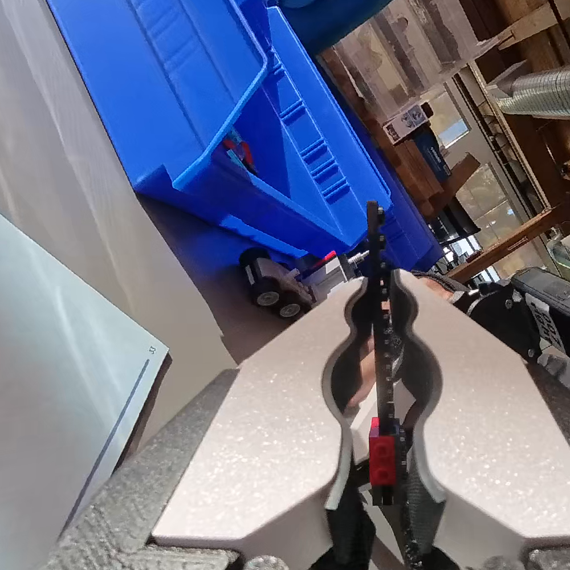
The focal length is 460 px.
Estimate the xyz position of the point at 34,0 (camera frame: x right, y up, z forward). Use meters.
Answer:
(-0.137, 0.162, 0.324)

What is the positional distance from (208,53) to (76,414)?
18.4cm

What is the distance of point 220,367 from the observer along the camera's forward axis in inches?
9.58

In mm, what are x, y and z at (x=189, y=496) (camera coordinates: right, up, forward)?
(-13, -32, 72)

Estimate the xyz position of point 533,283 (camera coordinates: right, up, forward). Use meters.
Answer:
(0.160, 0.001, 0.266)

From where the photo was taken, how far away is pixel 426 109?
5.758ft

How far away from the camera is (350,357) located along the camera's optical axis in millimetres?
100

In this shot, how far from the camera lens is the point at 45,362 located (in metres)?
0.168

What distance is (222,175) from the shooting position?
10.51 inches

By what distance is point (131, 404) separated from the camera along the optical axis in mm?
183

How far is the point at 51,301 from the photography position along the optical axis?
18.7 cm

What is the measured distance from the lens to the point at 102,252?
0.229 meters

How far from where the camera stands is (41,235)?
0.673 feet
